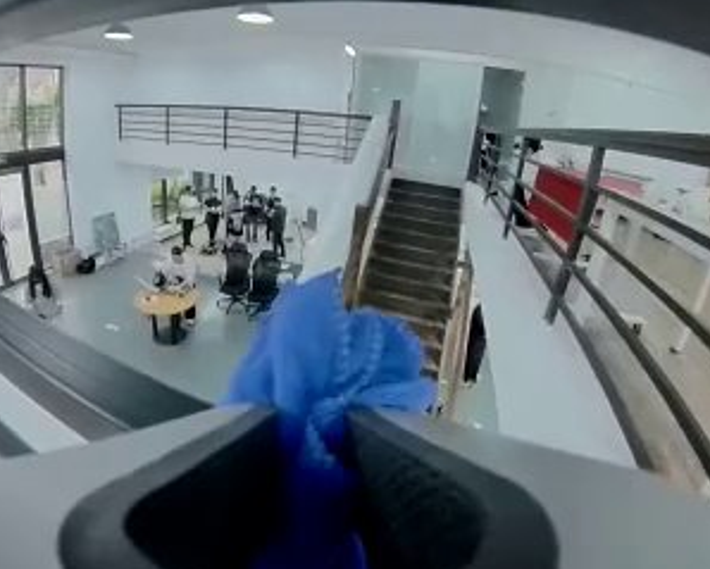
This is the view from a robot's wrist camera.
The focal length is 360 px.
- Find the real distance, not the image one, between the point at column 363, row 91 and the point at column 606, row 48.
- ~4.64 m.
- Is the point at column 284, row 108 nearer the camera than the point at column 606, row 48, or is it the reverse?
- The point at column 606, row 48.
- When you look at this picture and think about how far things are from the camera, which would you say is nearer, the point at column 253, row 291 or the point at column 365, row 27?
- The point at column 365, row 27.
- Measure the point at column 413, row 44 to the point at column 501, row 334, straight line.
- ~5.04 m.
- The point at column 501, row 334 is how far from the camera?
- ~2.14 m.
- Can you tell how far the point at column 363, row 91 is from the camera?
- ~6.92 m.
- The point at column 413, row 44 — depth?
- ~5.00 m.
